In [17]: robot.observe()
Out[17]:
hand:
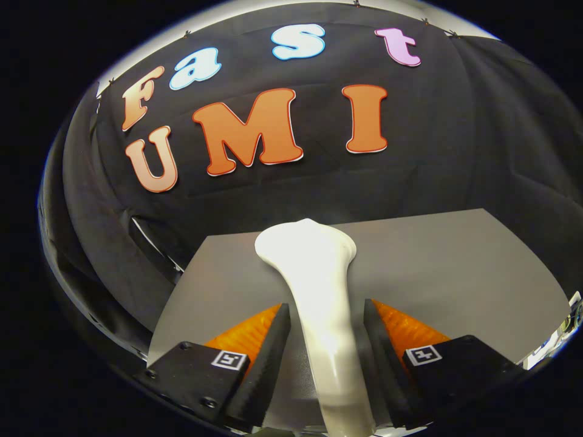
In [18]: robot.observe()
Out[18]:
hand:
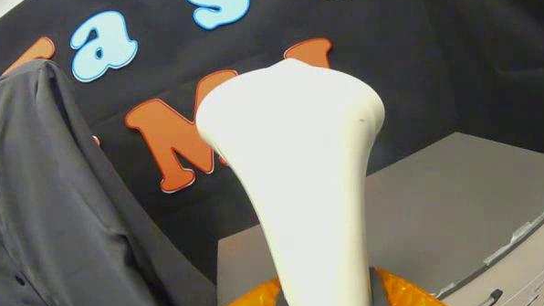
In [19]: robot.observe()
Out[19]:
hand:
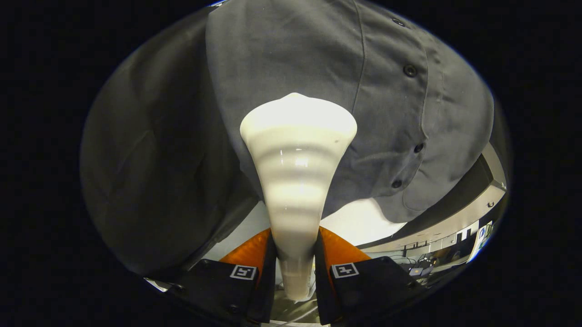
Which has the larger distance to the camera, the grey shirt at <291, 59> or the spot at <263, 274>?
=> It's the grey shirt at <291, 59>.
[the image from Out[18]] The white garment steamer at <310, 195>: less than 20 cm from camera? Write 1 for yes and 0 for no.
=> 1
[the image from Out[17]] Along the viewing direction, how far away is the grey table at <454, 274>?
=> Estimated at 15.8 cm.
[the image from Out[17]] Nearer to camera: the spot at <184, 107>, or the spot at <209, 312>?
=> The spot at <209, 312> is nearer.
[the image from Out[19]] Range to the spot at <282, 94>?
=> I'd estimate 13.3 cm.
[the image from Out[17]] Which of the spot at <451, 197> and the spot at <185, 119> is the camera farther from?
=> The spot at <451, 197> is deeper.
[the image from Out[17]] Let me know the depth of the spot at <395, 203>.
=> That's 82.0 cm.
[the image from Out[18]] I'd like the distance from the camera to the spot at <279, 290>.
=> 12.2 cm from the camera.
